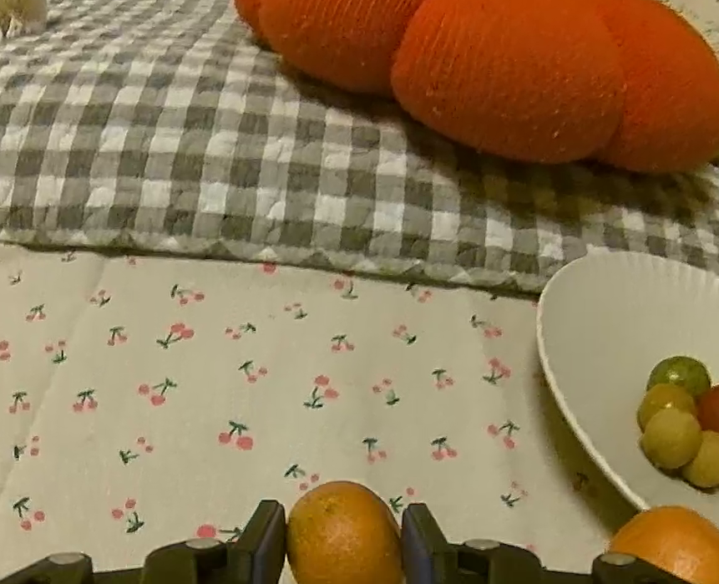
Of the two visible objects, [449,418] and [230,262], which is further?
[230,262]

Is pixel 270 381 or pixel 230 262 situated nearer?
pixel 270 381

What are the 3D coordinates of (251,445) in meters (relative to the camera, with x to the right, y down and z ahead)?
(-0.043, 0.060, 0.237)

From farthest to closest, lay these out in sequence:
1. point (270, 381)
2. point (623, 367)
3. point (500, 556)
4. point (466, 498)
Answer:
point (623, 367) > point (270, 381) > point (466, 498) > point (500, 556)

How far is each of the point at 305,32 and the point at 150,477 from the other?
248 millimetres

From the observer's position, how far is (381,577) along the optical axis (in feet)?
0.473

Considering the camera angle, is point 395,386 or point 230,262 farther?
point 230,262

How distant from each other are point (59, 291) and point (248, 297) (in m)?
0.099

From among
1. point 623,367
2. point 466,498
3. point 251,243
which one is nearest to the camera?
point 466,498

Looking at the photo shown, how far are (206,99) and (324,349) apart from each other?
0.554 ft

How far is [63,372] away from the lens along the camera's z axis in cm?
25.2

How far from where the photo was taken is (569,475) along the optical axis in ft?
0.816

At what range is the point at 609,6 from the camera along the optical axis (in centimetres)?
34.2

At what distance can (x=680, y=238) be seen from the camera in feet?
1.198

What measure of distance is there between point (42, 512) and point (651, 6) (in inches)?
18.21

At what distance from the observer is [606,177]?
382 millimetres

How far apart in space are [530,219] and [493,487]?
0.551ft

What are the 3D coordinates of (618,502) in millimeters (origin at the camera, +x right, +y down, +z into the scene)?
(113, 88, 241)

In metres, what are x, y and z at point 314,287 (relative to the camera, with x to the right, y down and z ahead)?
(-0.023, -0.002, 0.320)

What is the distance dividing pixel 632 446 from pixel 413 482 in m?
0.099

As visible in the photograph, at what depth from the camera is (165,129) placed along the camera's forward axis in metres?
0.327

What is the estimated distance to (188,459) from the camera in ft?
0.748

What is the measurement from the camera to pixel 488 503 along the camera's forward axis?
23.1 cm
